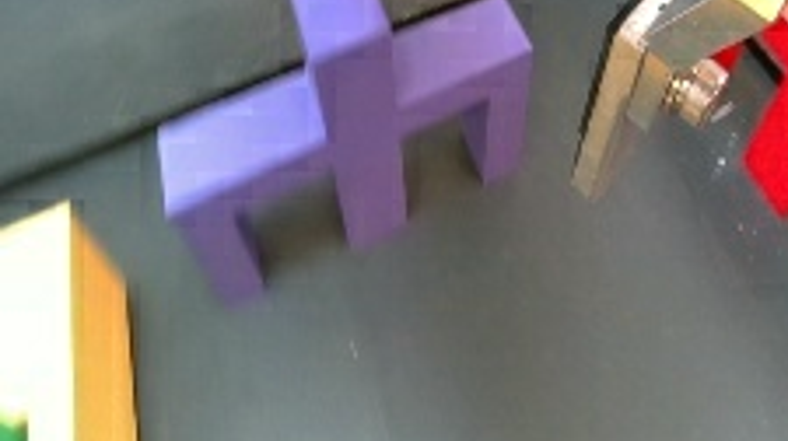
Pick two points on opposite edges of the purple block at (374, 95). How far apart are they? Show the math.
Real size ≈ 15.5 cm
Edge pixels: (166, 203), (518, 22)
Size in pixels = √((518 - 166)² + (203 - 22)²) = 396 px
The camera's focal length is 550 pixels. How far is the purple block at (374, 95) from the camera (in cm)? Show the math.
Distance from the camera = focal length × real size / size in pixels = 550 × 15.5 / 396 = 21.5 cm
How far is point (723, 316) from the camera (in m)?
0.250
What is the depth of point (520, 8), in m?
0.350
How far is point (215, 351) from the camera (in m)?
0.248
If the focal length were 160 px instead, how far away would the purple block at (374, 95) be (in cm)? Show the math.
Distance from the camera = focal length × real size / size in pixels = 160 × 15.5 / 396 = 6.3 cm
